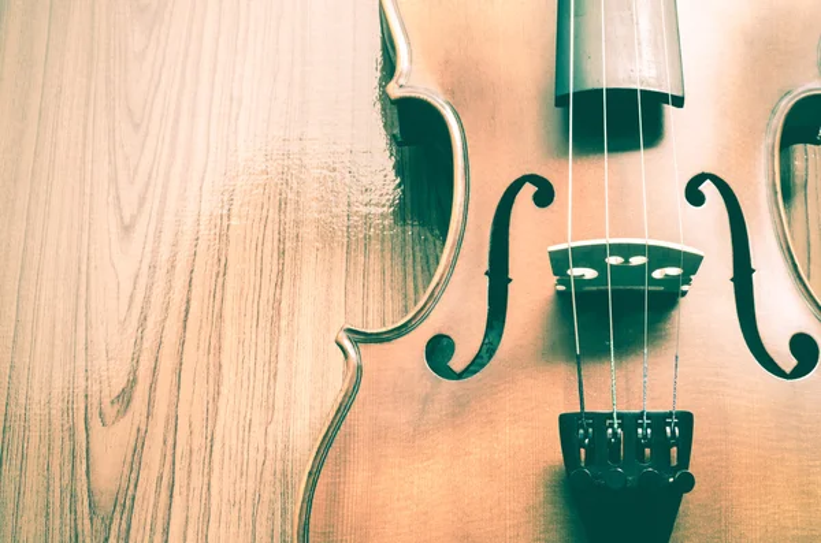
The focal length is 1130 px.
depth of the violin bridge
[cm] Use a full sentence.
From the viewpoint of this photo, the violin bridge is 32.8cm away.
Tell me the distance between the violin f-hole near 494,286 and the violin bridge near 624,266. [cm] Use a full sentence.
Measured in 3D, the distance from the violin f-hole near 494,286 to the violin bridge near 624,266 is 3.9cm.
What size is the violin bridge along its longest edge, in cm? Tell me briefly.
The longest visible dimension of the violin bridge is 4.3cm.
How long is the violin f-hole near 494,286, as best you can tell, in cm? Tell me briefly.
Along its longest axis, the violin f-hole near 494,286 measures 6.6cm.
